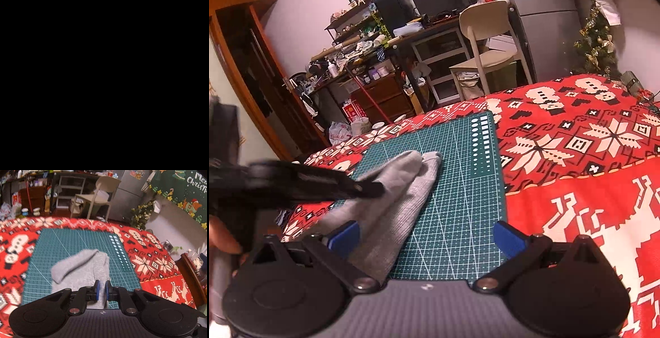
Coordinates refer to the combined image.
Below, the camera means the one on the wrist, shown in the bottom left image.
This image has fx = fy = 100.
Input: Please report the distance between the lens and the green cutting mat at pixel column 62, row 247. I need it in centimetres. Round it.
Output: Somewhere near 26 centimetres.
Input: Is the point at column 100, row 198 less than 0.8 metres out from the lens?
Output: No.
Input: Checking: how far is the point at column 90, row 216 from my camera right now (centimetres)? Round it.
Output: I'd estimate 152 centimetres.
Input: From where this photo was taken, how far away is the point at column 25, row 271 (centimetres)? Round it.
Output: 18 centimetres or so.
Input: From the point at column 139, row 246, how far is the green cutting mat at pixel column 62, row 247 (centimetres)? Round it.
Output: Roughly 30 centimetres in a straight line.
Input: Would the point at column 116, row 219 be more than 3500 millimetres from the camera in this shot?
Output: No.
